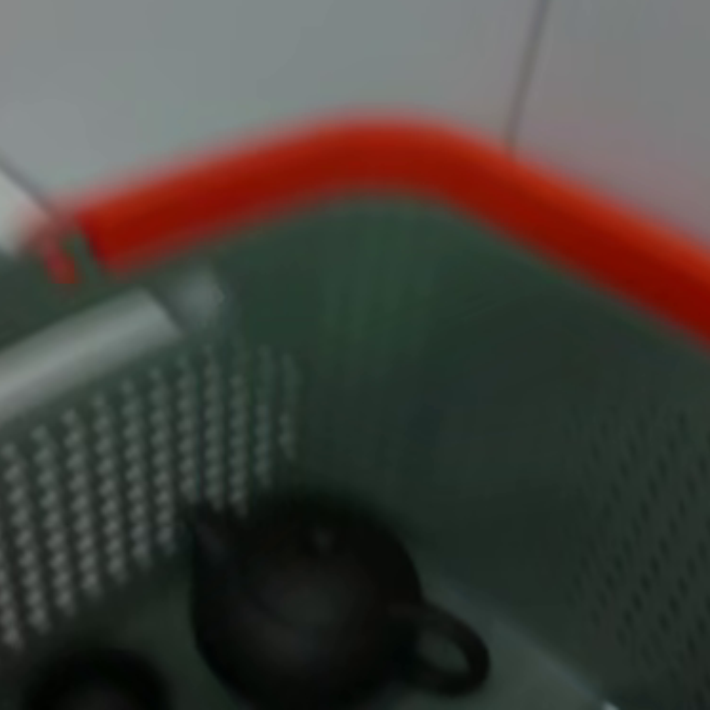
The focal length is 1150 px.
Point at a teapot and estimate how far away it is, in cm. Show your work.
Location: (309, 598)
Opposite edges: (191, 616), (422, 587)
Span in pixels = √((422 − 191)² + (616 − 587)²) = 233 px
Physical span ≈ 7.9 cm
Distance = focal length × physical span / span in pixels = 1150 × 7.9 / 233 = 39.0 cm
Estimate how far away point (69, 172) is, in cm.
59.7
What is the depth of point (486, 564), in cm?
42.0
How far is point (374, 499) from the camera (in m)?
0.432
